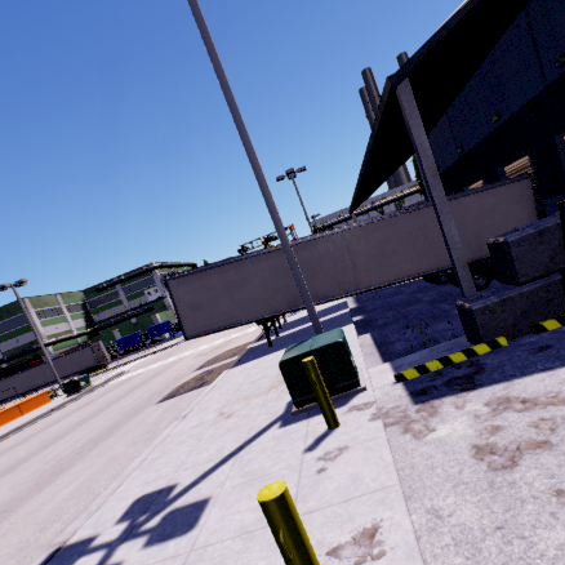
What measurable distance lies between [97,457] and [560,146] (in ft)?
57.3

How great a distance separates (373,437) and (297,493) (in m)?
1.33

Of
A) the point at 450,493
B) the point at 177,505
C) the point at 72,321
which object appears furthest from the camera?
the point at 72,321

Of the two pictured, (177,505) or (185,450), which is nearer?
(177,505)

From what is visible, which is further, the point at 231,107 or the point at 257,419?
the point at 231,107

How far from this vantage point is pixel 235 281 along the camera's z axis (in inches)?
693

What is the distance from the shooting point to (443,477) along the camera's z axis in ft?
13.6

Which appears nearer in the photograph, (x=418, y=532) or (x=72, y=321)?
(x=418, y=532)

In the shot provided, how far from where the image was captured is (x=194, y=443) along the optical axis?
8425 mm

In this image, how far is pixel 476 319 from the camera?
7.65 metres

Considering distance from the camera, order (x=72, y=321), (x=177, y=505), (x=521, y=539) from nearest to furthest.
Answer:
(x=521, y=539), (x=177, y=505), (x=72, y=321)

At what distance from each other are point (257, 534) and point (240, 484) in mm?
1431

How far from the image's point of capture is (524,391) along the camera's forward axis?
209 inches

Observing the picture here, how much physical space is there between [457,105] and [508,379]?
19.1 metres

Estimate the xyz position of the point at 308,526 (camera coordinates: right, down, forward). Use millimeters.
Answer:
(280, 2556, 4024)

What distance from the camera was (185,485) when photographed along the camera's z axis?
641cm

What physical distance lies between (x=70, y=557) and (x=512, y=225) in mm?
17130

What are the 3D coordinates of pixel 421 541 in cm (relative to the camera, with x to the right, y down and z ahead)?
(125, 234, 338)

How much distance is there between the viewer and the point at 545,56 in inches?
518

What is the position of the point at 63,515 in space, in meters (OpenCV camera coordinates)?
(-4.25, 4.60, 8.03)

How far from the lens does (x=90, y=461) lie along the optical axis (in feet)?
37.4

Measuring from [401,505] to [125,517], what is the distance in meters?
4.44

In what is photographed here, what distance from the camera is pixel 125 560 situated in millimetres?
4855
